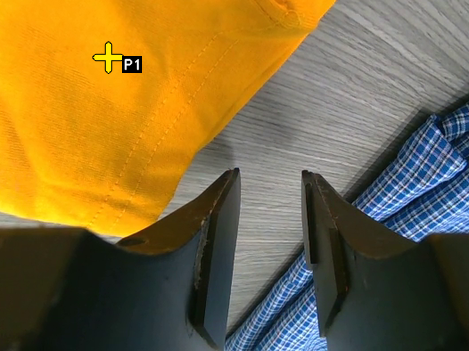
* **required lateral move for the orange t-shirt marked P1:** left
